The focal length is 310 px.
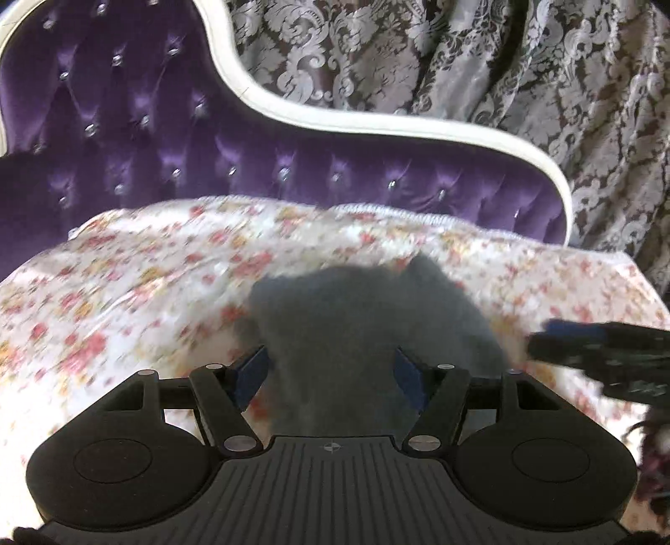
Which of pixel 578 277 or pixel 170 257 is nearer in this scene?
pixel 170 257

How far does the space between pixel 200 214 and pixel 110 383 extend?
27.3cm

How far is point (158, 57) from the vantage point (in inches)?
13.73

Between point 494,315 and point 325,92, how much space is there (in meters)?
0.46

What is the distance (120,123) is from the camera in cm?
37.3

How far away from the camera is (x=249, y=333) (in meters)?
0.26

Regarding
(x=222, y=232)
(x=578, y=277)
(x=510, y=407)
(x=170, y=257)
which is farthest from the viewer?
(x=578, y=277)

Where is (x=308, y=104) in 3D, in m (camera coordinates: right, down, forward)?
(-0.041, -0.315, 0.493)

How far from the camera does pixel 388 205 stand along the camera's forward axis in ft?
1.74

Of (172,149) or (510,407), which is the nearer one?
(510,407)

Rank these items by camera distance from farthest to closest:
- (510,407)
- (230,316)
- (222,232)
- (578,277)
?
(578,277)
(222,232)
(230,316)
(510,407)

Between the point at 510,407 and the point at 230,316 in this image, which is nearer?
the point at 510,407

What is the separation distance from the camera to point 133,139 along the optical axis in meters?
0.40

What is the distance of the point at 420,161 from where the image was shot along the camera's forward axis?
502 mm

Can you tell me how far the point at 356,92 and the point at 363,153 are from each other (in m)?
0.14

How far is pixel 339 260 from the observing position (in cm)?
38.4

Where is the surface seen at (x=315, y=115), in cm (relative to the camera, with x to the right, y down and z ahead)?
(-2.8, -28.6, 48.5)

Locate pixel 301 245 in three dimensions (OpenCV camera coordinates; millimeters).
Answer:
(-39, -44, 397)

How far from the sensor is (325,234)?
41.8 centimetres

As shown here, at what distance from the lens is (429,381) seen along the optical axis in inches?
4.02

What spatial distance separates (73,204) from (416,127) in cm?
60.9

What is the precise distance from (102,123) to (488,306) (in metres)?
0.63

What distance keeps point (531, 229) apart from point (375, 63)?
1.515 feet
